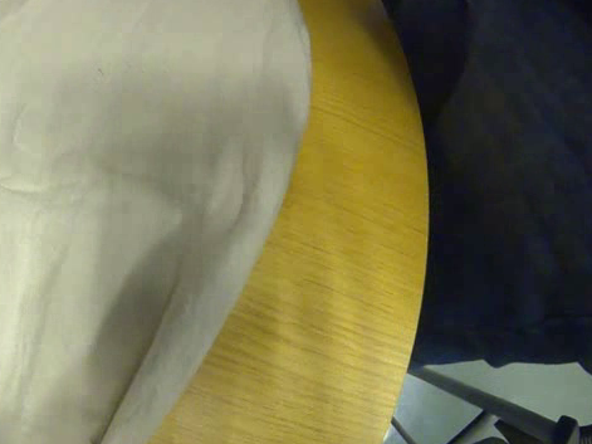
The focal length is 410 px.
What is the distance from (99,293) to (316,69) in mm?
143

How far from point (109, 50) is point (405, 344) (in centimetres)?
17.6

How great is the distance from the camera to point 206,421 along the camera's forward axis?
0.369 ft

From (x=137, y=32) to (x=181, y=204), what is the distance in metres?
0.100

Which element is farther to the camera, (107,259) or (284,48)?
(284,48)

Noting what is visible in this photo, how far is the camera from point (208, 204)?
0.432 feet

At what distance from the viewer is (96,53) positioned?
0.144m

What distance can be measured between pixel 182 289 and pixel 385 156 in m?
0.108

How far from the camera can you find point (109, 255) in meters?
0.113

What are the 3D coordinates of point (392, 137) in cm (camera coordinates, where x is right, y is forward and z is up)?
(4.7, 17.8, 4.3)

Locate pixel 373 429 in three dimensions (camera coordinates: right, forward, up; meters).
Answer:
(0.037, 0.134, -0.081)

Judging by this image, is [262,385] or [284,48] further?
[284,48]

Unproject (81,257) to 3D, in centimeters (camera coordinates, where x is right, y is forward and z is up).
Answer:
(-6.5, 11.0, -1.1)

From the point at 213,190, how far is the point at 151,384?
7.5 cm

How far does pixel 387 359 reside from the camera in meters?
0.144

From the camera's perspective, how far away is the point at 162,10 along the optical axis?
0.550 ft

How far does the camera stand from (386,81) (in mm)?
191

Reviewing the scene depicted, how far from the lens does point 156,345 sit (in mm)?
111

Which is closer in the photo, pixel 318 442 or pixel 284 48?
pixel 318 442

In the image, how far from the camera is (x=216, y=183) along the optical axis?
13.6 centimetres

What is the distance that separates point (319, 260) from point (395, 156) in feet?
0.224
